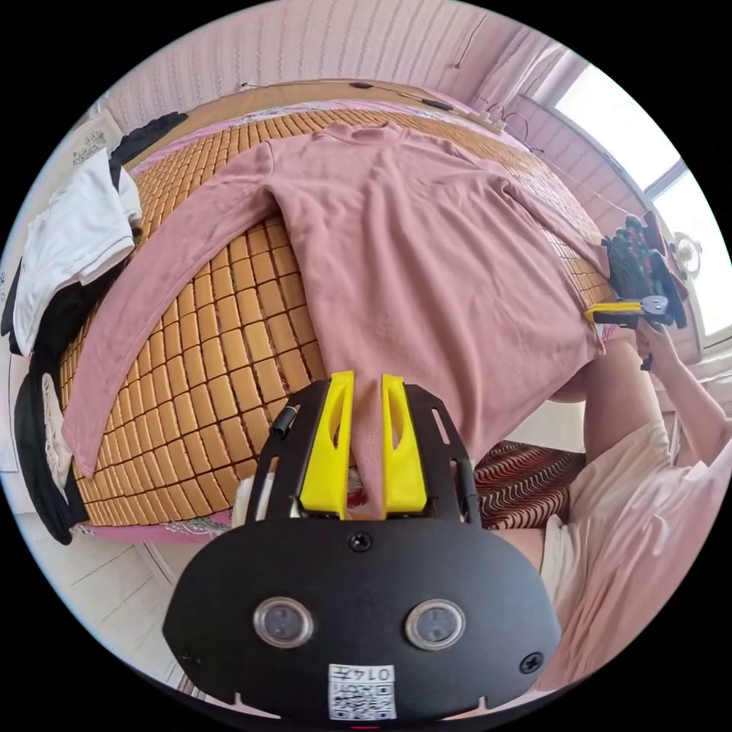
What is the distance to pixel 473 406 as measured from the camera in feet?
0.660

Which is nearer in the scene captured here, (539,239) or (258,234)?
(258,234)

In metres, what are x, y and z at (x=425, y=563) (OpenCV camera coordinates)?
(0.014, 0.047, 0.040)

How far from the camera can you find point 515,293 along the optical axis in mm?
239

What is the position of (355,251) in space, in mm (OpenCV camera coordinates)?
(-15, -133, 211)

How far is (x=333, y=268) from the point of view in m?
0.201

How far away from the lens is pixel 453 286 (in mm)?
223

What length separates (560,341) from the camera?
0.239 metres

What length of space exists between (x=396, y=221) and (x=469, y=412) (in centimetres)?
23.7

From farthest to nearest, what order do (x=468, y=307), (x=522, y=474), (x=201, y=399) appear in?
(x=522, y=474) > (x=468, y=307) > (x=201, y=399)

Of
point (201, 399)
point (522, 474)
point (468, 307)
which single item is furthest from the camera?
point (522, 474)

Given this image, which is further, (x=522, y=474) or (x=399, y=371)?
(x=522, y=474)

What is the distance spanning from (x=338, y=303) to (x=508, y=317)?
0.204m

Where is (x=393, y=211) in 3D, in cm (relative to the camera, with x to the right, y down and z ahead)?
(3.0, -20.7, 22.8)

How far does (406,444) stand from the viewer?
0.261 feet

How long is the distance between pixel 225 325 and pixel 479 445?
0.287 metres

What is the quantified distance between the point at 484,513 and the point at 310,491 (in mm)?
317

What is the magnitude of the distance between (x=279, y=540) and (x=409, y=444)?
0.184 feet

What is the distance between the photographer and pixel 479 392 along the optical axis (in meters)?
0.203

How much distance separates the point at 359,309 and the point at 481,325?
13.7cm

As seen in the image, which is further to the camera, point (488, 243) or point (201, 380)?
point (488, 243)

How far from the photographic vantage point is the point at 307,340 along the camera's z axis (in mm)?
191

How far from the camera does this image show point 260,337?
0.601ft
